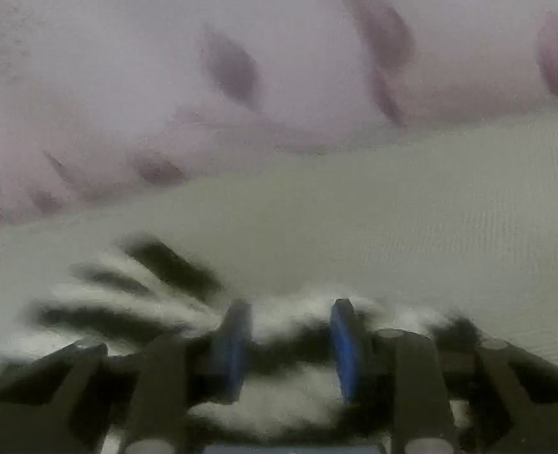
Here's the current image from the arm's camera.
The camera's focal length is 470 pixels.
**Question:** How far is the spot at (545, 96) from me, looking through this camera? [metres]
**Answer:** About 0.340 meters.

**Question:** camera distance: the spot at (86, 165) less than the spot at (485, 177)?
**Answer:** No.

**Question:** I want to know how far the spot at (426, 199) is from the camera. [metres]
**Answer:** About 0.309 meters.

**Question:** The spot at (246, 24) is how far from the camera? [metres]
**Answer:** About 0.407 meters.

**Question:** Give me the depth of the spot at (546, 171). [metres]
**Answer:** About 0.276 meters.

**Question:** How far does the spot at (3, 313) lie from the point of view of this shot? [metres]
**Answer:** About 0.418 meters.

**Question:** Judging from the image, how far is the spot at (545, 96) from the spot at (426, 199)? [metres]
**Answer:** About 0.155 meters.

